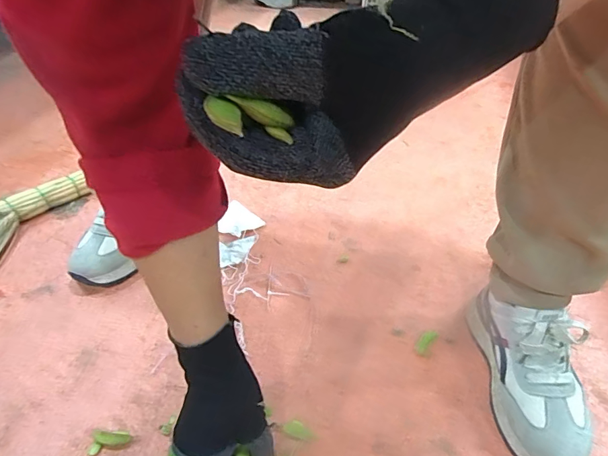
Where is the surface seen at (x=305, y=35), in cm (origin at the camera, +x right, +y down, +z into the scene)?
(0.1, -7.2, 16.0)

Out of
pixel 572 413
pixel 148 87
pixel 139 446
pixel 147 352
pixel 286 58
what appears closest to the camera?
pixel 286 58

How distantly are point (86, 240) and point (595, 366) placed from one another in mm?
743

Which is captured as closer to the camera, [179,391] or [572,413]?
[572,413]

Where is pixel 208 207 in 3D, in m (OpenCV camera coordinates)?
(-0.068, -0.014, 0.310)

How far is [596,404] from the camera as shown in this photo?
453 mm

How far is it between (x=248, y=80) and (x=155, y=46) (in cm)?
9.7

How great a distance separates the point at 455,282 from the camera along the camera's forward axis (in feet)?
2.10

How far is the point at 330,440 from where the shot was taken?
43.7 cm

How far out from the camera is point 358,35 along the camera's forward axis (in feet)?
0.54

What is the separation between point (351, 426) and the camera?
1.474ft

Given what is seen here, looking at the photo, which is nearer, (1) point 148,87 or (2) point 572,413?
(1) point 148,87

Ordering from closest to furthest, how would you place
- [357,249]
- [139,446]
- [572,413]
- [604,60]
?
[604,60] < [572,413] < [139,446] < [357,249]

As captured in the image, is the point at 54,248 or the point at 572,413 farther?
the point at 54,248

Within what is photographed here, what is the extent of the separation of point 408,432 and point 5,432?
1.473ft

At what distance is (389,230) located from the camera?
0.77m

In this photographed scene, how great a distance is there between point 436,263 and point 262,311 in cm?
29.7

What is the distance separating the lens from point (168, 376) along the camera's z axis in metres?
0.51

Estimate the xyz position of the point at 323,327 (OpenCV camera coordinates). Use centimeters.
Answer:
(2.8, 13.8, 55.8)

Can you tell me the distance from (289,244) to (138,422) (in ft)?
1.17

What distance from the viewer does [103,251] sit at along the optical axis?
2.089 feet

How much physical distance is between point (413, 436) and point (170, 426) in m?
0.27

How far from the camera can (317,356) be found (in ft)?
1.72
